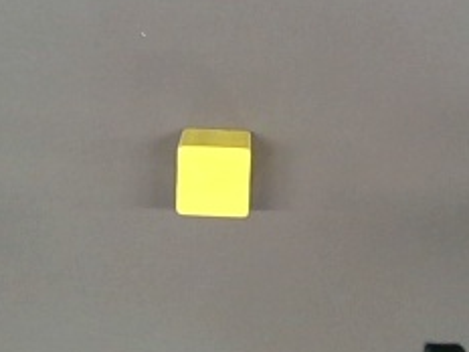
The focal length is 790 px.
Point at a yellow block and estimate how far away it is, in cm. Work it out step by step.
Location: (213, 166)
Endpoints: (176, 172), (249, 172)
Size in the image = 249 - 176 = 73 px
Physical size ≈ 4.9 cm
Depth = focal length · physical size / size in the image = 790 · 4.9 / 73 = 53.0 cm
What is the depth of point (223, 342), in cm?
61.0
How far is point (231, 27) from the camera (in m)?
0.561
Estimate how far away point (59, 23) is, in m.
0.561
